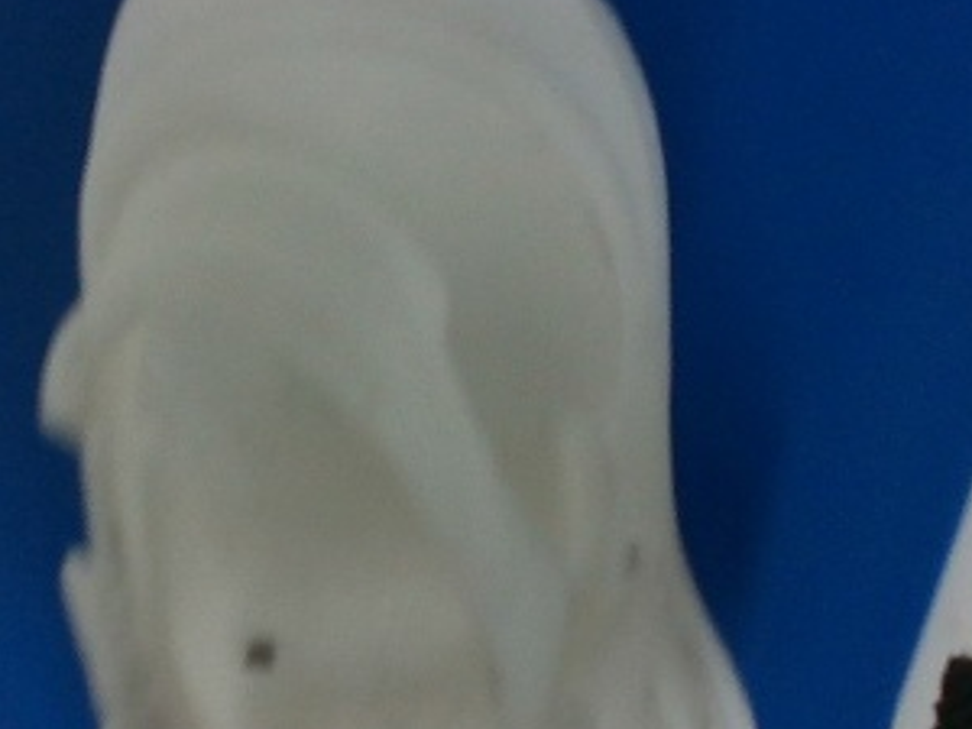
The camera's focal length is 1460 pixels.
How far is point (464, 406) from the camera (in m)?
0.125
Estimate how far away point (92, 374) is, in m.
0.132
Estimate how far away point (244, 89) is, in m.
0.121
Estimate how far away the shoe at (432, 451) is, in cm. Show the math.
True size ≈ 5.3 cm
Edges: (80, 460), (669, 446)
Size in pixels = √((669 − 80)² + (460 − 446)²) = 589 px
Depth = focal length × true size ÷ size in pixels = 1460 × 5.3 ÷ 589 = 13.1 cm
